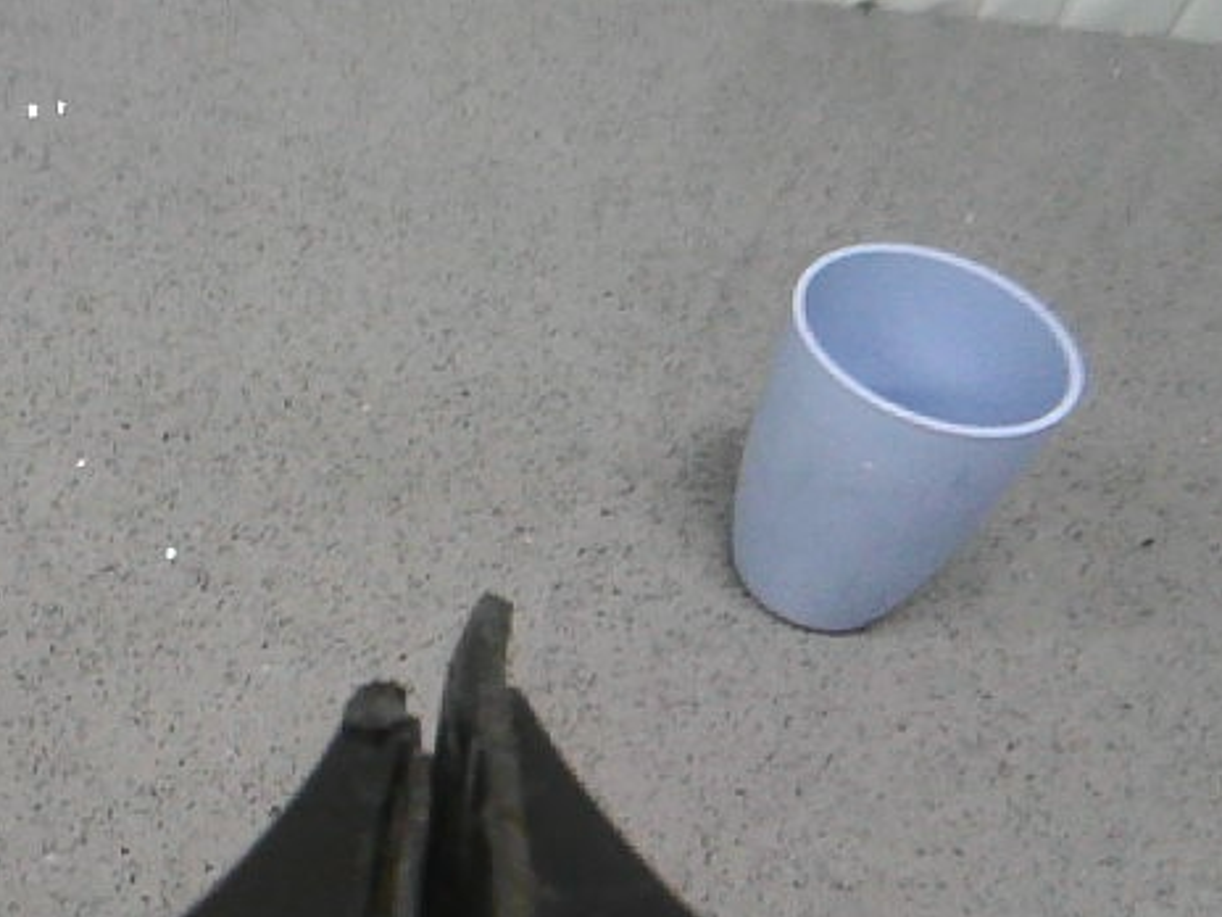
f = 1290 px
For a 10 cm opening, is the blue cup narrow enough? yes
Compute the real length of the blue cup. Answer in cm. 11.8
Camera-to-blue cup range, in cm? 40.4
